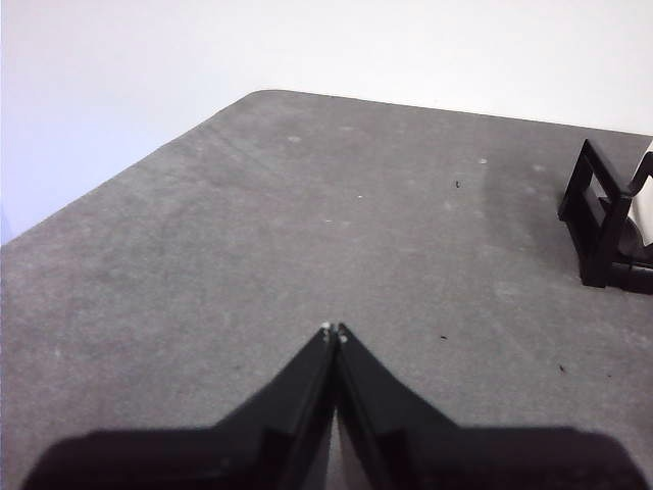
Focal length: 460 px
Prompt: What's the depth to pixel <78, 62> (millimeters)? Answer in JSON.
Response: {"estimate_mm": 790}

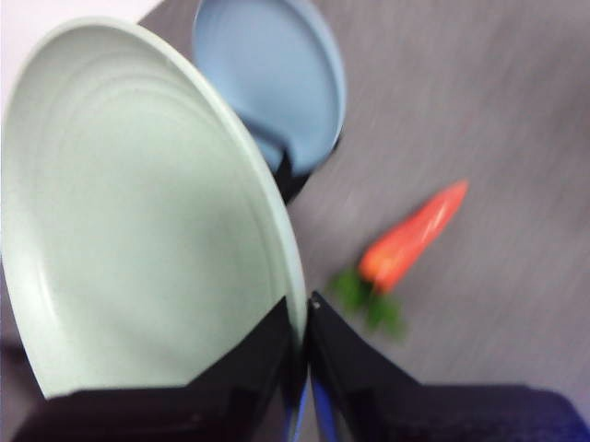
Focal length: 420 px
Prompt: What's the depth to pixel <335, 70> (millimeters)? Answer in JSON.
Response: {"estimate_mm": 384}

